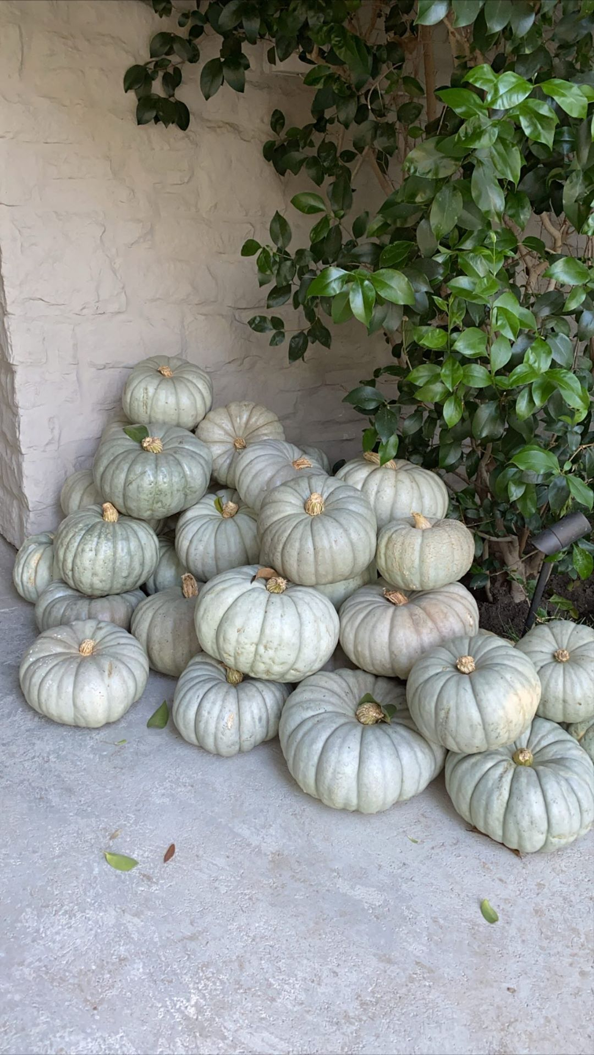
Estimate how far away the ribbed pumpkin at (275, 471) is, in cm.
327.0
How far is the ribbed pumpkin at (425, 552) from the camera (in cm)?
285.2
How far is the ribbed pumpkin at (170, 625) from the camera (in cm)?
309.2
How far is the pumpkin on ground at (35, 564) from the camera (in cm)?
354.3
